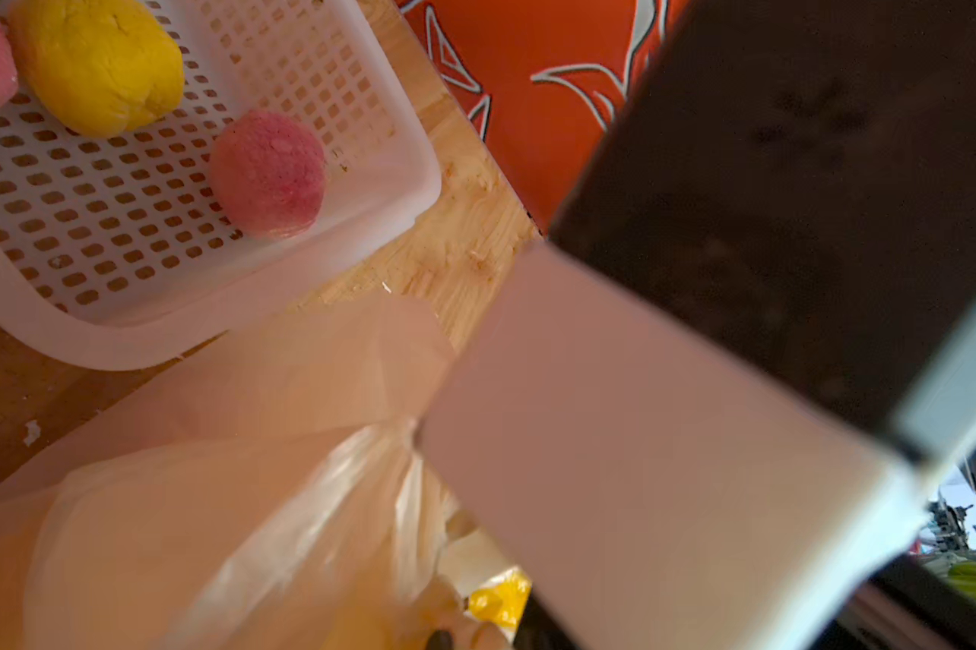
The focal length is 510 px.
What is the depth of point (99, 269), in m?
0.263
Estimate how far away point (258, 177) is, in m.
0.293
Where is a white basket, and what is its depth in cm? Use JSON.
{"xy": [85, 237], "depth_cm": 26.2}
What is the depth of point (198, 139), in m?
0.327
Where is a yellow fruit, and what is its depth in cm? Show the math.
Location: (100, 63)
Edge pixels: (40, 100), (148, 11)
Span in pixels = √((148 − 40)² + (100 − 11)²) = 140 px
Real span ≈ 6.5 cm
Distance = focal length × real span / span in pixels = 510 × 6.5 / 140 = 23.7 cm
